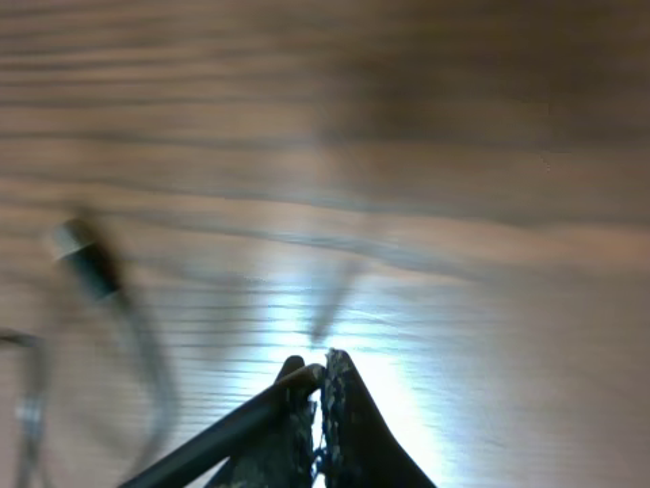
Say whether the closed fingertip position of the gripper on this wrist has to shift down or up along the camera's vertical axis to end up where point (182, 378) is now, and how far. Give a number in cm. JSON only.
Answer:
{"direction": "down", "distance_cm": 2.3}

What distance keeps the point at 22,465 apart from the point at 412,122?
23.8 cm

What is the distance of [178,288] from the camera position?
176 millimetres

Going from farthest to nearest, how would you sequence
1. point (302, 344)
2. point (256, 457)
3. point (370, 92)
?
point (302, 344)
point (370, 92)
point (256, 457)

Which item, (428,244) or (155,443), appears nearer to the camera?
(428,244)

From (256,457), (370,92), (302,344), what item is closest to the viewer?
(256,457)

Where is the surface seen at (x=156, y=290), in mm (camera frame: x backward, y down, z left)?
(-177, 19, 69)

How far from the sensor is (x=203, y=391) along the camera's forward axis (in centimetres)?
18.3

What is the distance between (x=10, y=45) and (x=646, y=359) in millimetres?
263

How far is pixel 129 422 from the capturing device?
0.630 feet

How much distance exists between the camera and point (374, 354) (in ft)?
0.56

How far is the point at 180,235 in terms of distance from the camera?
171mm

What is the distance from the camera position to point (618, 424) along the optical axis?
162 millimetres

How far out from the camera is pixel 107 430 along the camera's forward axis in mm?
194

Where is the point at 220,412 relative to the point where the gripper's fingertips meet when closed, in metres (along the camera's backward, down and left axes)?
(-0.089, 0.037, 0.040)

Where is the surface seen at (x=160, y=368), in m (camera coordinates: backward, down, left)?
(-0.184, 0.053, 0.070)

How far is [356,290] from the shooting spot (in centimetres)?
16.5

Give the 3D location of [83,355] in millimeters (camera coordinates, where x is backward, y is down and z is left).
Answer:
(-188, 49, 106)

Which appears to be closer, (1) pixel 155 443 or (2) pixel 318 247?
(2) pixel 318 247

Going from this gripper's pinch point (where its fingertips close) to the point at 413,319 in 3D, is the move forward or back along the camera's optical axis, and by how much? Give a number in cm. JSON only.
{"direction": "forward", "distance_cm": 7.0}

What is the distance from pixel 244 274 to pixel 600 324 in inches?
5.07

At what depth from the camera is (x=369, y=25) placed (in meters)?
0.15

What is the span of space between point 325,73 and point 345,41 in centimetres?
1.2

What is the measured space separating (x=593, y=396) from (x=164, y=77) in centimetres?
19.5

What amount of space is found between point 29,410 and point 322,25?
0.21 meters

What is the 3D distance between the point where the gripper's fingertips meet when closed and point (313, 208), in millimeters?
82
